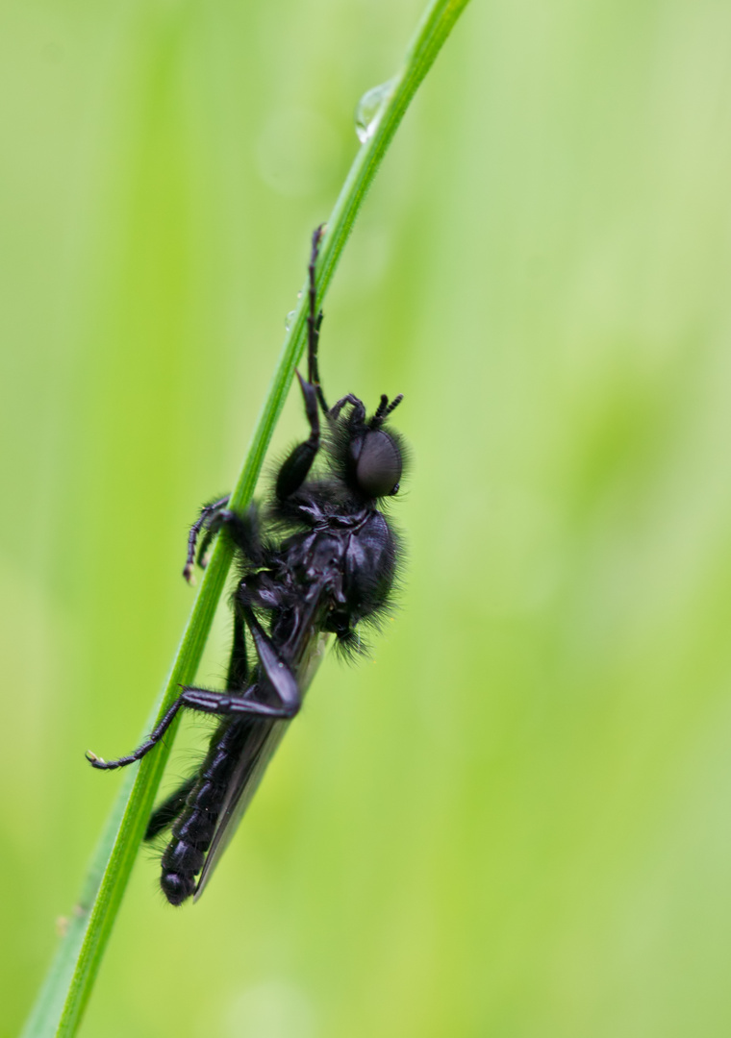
Q1. Quick question, how long is the black fly seen at x=285, y=607, in cm?
A1. Estimated 1.4 cm.

Q2. Camera distance of the black fly seen at x=285, y=607, in cm?
A2. About 2.8 cm from the camera.

